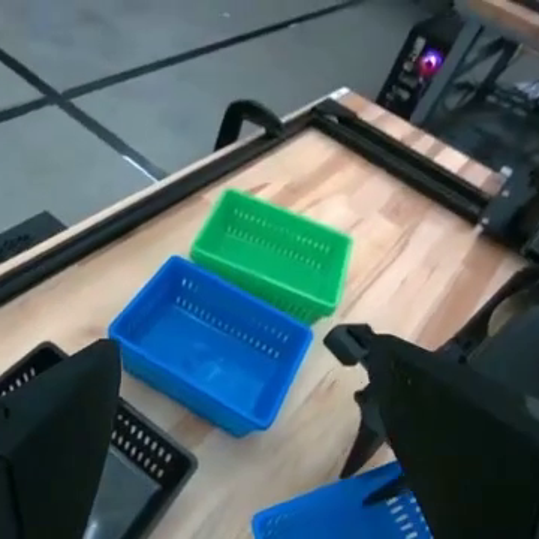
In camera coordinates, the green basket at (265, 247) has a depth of 57 cm.
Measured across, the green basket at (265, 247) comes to 16 cm.
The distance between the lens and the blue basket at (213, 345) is 48 cm.
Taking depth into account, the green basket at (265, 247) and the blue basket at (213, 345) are 15 cm apart.
